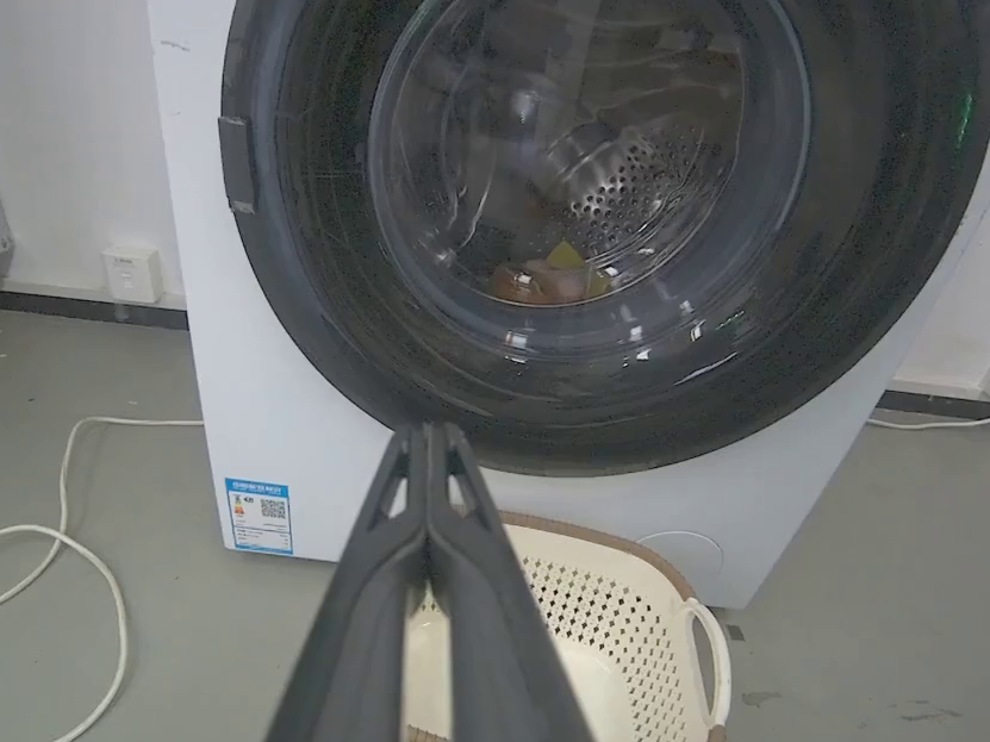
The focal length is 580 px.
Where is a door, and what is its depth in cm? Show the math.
Location: (880, 229)
Edge pixels: (241, 232), (953, 232)
Size in the image = 953 - 241 = 712 px
Physical size ≈ 49.1 cm
Depth = focal length × physical size / size in the image = 580 × 49.1 / 712 = 40.0 cm
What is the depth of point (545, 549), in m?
0.601
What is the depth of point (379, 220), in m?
0.464
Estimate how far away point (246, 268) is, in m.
0.479
